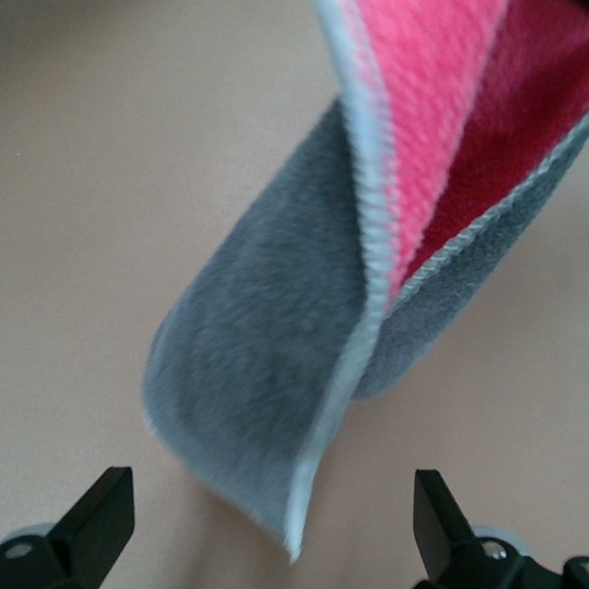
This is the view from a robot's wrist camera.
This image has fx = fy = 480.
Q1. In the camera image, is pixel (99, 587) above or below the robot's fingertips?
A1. In the camera image, pixel (99, 587) is below the robot's fingertips.

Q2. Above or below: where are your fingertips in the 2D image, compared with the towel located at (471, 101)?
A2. In the 2D image, the fingertips are below the towel located at (471, 101).

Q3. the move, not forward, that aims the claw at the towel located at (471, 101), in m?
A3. Move 0.061 metres right and 0.124 metres up.

